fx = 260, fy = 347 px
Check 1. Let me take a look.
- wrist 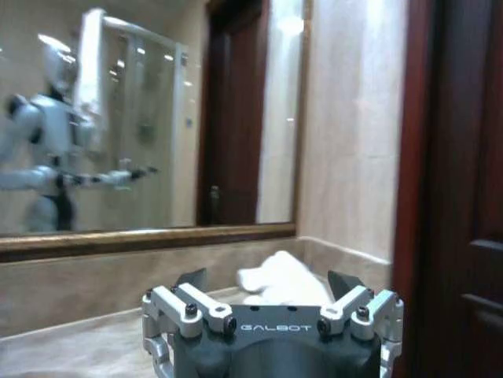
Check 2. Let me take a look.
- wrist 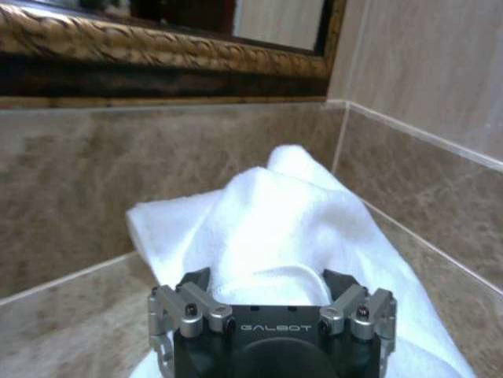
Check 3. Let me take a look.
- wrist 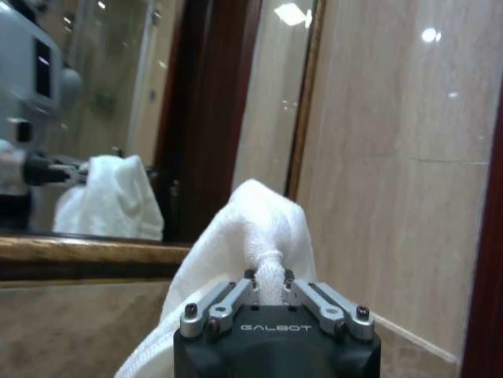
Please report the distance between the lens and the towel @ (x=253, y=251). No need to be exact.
0.19 m.
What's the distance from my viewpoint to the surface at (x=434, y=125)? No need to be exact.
0.56 m.
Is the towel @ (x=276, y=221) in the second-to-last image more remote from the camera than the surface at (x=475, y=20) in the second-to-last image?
Nope.
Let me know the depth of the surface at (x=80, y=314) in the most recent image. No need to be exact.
0.37 m.
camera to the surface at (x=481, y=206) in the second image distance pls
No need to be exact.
0.35 m.
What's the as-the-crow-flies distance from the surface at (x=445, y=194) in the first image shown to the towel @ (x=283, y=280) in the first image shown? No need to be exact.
0.57 m.
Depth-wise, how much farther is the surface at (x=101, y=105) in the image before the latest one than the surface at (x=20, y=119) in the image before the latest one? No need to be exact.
0.03 m.
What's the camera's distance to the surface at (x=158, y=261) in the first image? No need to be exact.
0.75 m.
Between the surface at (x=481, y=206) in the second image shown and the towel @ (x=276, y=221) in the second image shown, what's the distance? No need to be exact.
0.32 m.
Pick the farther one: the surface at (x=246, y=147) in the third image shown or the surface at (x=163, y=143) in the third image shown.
The surface at (x=163, y=143) in the third image shown.
